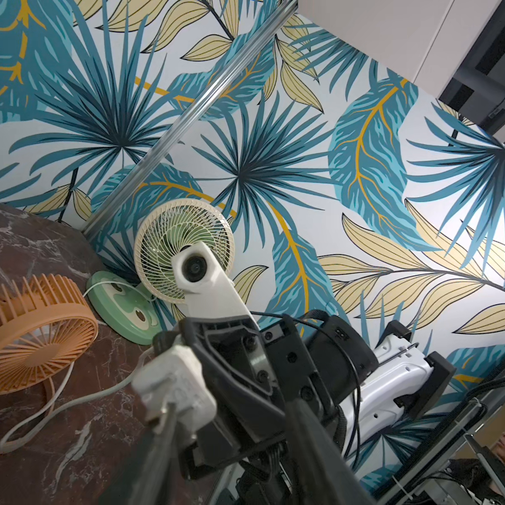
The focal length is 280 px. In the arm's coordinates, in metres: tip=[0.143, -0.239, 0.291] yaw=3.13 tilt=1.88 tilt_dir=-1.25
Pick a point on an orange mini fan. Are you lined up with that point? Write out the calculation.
Orange mini fan: pixel (22, 333)
Where the gripper would land if lowered straight down: (221, 421)
Error right in the picture ≈ -0.124 m
Error up in the picture ≈ 0.185 m
Picture right, in the arm's axes = (cos(yaw), sin(yaw)) = (cos(3.13), sin(3.13)) = (-1.000, 0.012)
Picture up, in the arm's axes = (-sin(yaw), cos(yaw)) = (-0.012, -1.000)
Move = error right × picture right + error up × picture up = -0.124 × (-1.000, 0.012) + 0.185 × (-0.012, -1.000) = (0.122, -0.186) m
New position = tip + move = (0.143, -0.239) + (0.122, -0.186) = (0.265, -0.425) m
Length of the move = √(0.122² + (-0.186)²) = 0.222 m
Lined up (within 0.02 m)? 0.222 ≥ 0.02, so no
